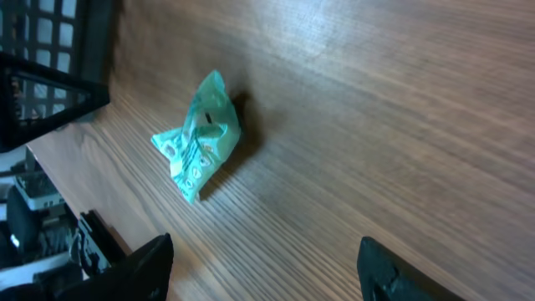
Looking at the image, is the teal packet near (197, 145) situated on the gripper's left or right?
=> Left
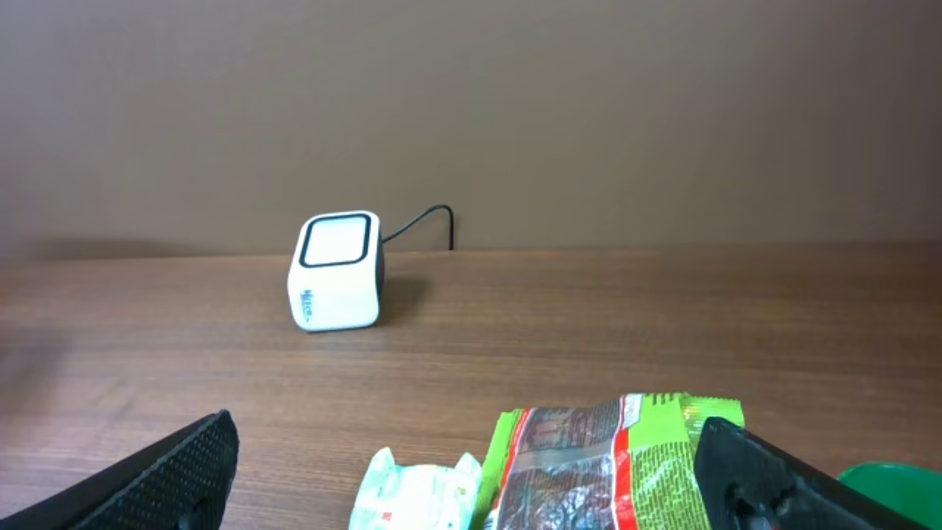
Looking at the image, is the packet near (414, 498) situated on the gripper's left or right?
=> Left
